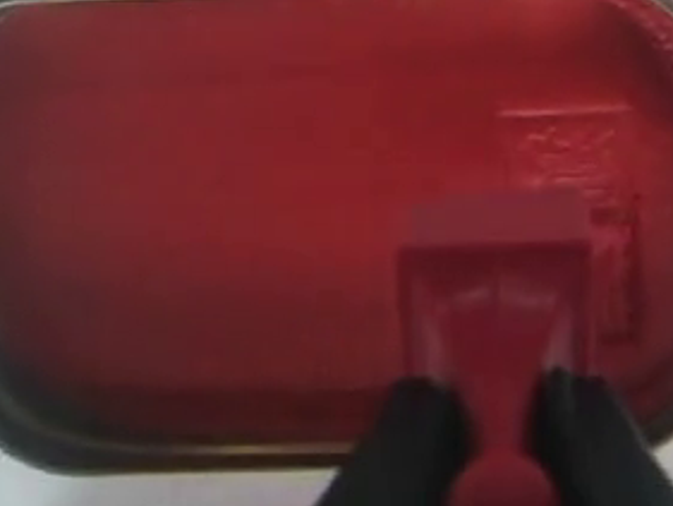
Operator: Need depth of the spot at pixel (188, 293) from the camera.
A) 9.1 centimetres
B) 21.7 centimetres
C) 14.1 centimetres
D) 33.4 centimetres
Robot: B
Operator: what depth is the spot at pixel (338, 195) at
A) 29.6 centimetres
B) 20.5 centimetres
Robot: B
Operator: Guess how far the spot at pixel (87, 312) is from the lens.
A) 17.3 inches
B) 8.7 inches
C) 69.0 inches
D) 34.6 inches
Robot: B
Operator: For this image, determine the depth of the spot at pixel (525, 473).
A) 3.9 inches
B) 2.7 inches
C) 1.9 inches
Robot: A
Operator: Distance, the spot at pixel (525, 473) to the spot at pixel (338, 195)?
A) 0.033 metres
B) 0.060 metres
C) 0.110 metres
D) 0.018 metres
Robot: C
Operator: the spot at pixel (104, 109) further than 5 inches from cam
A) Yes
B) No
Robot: A
